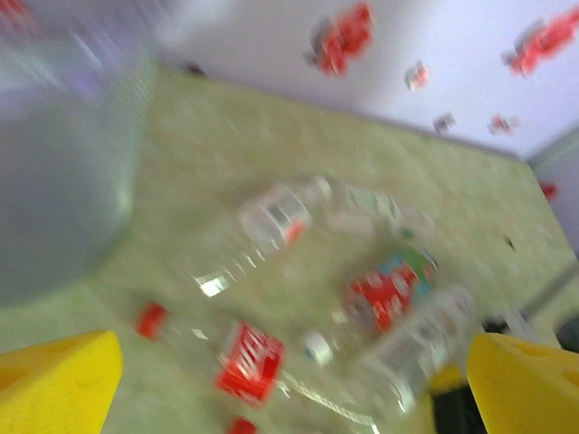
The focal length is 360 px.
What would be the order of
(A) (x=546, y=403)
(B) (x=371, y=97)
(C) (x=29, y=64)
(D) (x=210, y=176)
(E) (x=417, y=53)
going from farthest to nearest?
(B) (x=371, y=97)
(E) (x=417, y=53)
(D) (x=210, y=176)
(C) (x=29, y=64)
(A) (x=546, y=403)

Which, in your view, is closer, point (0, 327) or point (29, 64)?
point (29, 64)

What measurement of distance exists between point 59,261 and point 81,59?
202mm

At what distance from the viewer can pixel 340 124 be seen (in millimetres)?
614

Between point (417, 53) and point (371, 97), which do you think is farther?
point (371, 97)

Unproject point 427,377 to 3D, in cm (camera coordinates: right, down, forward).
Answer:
(14.4, 16.8, 36.9)

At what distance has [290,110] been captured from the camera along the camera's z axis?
0.582 metres

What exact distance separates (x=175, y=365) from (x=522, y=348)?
0.323 m

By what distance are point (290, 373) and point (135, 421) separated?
152mm

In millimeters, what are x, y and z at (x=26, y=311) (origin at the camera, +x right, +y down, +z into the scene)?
(-233, 84, 312)

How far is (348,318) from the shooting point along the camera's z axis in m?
0.434

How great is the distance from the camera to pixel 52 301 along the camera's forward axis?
322 millimetres

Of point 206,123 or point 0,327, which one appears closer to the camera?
point 0,327

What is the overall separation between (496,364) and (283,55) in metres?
0.542

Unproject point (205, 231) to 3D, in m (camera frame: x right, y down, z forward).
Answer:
(-0.098, 0.017, 0.417)

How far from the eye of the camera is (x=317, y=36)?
52.2 centimetres

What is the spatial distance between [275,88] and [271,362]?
0.443 metres

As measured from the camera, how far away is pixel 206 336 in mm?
360

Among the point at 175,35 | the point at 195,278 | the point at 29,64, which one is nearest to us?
the point at 29,64

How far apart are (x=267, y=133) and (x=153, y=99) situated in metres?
0.165

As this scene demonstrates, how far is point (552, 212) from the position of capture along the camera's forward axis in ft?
2.454

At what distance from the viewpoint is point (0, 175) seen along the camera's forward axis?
6.00 inches

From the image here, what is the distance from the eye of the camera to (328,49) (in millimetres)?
541
